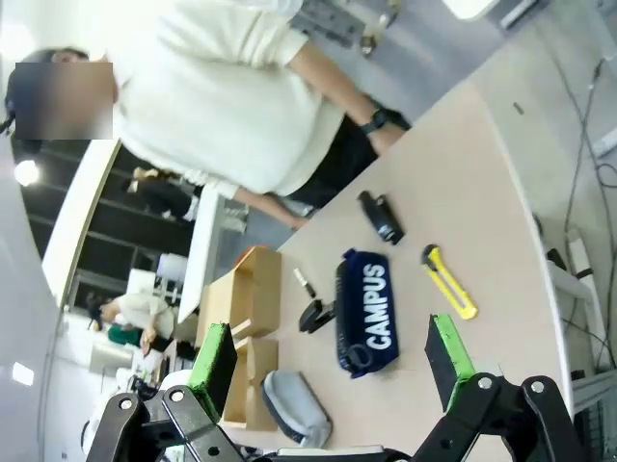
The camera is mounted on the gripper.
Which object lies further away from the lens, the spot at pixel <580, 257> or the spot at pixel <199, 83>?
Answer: The spot at pixel <580, 257>.
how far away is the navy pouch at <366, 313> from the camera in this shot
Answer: 22.1 in.
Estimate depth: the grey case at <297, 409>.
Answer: 26.0 in.
